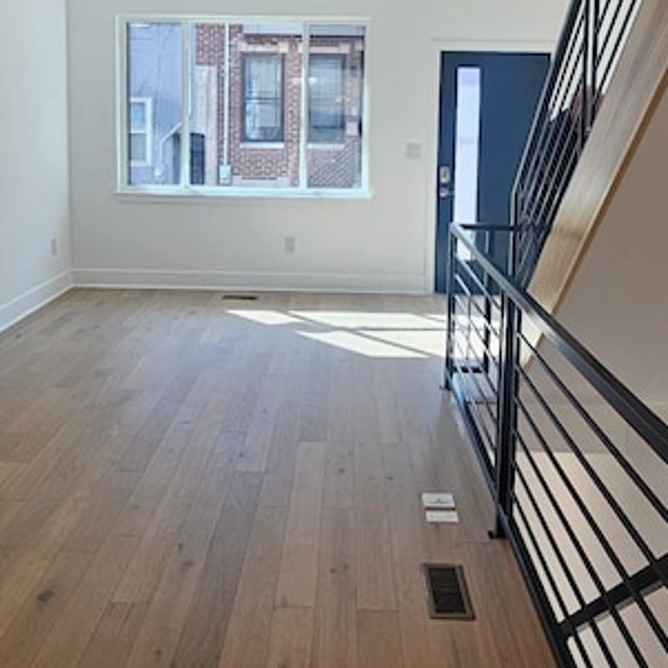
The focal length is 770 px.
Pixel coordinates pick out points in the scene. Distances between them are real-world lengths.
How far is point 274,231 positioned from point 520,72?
94.4 inches

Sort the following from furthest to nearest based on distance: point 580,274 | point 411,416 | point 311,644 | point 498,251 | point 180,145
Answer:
point 180,145 > point 498,251 > point 411,416 > point 580,274 > point 311,644

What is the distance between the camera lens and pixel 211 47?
6.13 meters

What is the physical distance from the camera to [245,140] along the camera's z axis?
251 inches

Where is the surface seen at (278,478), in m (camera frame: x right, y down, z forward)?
(-0.22, 0.54, 3.20)

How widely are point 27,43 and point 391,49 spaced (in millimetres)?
2771

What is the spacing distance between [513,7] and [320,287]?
275 centimetres

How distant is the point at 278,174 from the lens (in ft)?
21.0

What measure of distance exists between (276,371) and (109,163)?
280 cm

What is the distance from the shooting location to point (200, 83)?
620cm

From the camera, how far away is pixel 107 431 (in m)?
3.61

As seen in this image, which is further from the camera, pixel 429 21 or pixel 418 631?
pixel 429 21

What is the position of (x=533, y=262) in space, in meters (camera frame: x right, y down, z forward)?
(0.83, -0.31, 3.24)

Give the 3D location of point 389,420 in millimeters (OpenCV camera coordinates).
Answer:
(257, 378, 3806)

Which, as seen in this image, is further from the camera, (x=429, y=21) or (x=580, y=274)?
(x=429, y=21)

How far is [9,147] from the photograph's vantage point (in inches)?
198

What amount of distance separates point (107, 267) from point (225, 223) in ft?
3.47

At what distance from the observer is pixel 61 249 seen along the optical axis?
241 inches

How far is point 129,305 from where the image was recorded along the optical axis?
591cm

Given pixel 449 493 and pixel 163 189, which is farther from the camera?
pixel 163 189

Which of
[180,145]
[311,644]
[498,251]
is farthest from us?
[180,145]

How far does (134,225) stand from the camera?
6332 millimetres

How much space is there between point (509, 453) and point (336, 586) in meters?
0.71
